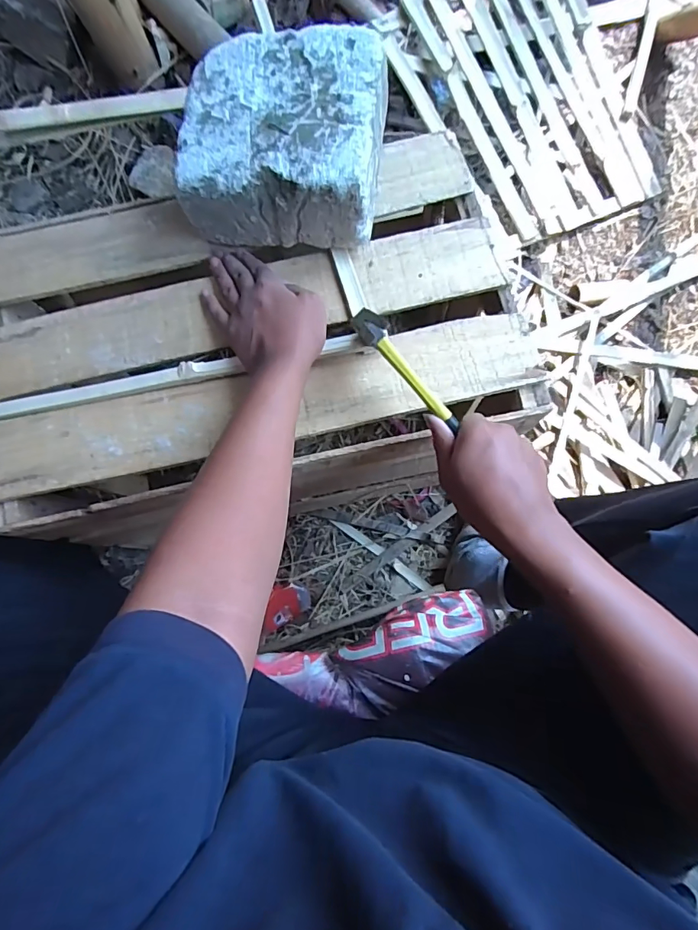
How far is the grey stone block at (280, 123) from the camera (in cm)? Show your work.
Edges: (281, 30), (281, 247)
True size ≈ 23.1 cm
Size in the image = 247 - 30 = 217 px
Focal length ≈ 470 px
Distance = focal length · true size / size in the image = 470 · 23.1 / 217 = 50.0 cm
